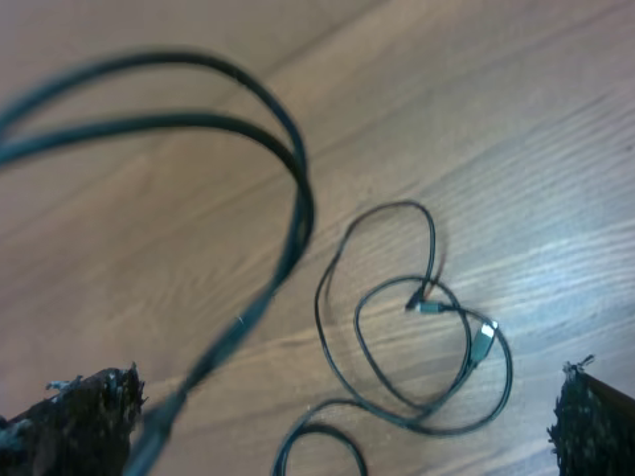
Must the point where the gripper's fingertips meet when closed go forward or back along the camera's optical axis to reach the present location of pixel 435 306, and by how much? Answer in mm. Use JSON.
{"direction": "forward", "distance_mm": 334}

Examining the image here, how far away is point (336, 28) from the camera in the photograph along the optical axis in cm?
58.0

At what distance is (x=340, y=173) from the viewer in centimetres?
52.8

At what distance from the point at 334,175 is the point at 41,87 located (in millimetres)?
404

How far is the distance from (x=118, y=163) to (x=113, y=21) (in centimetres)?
28.6

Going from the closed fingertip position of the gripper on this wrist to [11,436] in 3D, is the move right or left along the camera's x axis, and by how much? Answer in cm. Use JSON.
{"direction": "left", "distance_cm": 5.2}

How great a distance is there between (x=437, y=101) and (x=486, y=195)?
0.129 metres

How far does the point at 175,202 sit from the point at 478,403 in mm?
502

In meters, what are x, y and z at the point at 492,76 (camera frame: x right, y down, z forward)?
(0.193, -0.178, 0.454)

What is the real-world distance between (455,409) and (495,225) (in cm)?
18.5

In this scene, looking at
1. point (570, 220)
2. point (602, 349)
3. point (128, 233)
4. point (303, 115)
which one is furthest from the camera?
point (128, 233)

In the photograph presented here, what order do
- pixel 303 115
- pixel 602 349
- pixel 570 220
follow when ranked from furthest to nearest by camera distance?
pixel 303 115, pixel 570 220, pixel 602 349

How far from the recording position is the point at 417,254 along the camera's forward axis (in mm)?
456

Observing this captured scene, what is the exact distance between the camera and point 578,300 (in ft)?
1.212

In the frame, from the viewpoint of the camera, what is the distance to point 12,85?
1.891ft

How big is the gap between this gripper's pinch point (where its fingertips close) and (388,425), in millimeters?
380

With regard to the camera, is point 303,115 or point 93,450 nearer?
point 93,450

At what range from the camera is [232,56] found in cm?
59.6

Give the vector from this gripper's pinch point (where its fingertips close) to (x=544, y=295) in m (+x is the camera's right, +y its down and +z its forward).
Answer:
(0.205, 0.020, 0.290)

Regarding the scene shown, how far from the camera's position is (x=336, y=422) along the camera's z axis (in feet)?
1.521

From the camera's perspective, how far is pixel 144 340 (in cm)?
63.6

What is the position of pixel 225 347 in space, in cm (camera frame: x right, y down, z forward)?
(-11.6, 14.0, 56.0)

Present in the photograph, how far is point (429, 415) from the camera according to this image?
41.4 centimetres

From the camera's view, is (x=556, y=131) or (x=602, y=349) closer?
(x=602, y=349)

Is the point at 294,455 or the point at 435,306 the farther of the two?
the point at 294,455

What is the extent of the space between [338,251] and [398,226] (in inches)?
3.13

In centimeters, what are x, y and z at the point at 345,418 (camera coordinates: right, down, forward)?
(3.1, 19.4, 45.9)
